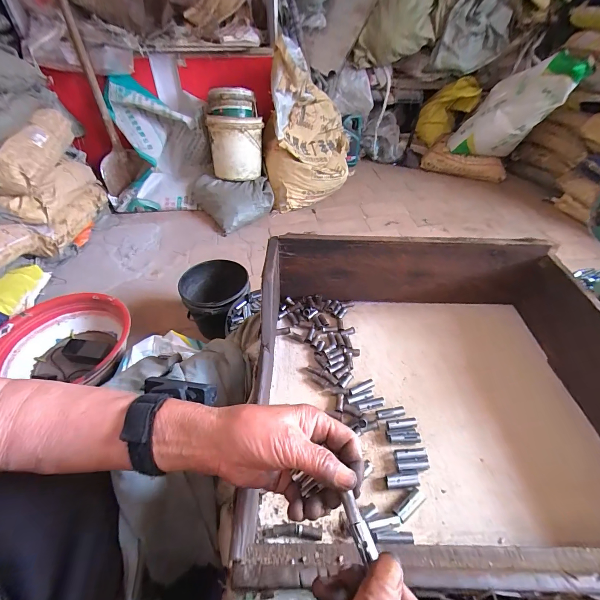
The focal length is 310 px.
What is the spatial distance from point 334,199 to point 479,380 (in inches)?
53.94

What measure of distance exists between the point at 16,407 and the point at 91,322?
86.3cm

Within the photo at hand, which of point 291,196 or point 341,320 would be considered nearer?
point 341,320

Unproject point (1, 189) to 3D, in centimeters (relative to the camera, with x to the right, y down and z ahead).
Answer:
(-95.3, -35.4, 97.7)

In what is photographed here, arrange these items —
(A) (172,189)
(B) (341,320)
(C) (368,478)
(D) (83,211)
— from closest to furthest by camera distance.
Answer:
(C) (368,478)
(B) (341,320)
(D) (83,211)
(A) (172,189)

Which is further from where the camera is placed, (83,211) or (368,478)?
(83,211)

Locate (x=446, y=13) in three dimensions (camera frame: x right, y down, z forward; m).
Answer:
(0.911, -1.790, 1.907)

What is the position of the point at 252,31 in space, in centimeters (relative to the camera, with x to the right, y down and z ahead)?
(-22.3, -126.8, 144.4)

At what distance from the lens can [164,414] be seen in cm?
26.0

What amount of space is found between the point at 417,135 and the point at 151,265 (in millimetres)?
2096

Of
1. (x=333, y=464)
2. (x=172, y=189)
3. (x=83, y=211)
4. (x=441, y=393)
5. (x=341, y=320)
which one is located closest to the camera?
(x=333, y=464)

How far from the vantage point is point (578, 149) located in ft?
6.197

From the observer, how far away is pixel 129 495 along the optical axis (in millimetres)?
327

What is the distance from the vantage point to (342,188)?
5.811 feet

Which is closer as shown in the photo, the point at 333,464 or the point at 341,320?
the point at 333,464

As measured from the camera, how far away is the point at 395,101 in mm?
2165

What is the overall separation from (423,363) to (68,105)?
1712mm

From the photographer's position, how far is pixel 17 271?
1032mm

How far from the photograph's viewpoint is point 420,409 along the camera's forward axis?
0.410m

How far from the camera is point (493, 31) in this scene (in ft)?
6.232

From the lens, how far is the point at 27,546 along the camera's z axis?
30.7 centimetres

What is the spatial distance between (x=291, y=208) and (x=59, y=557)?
1.480m

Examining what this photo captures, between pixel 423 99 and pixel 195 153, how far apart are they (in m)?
1.683
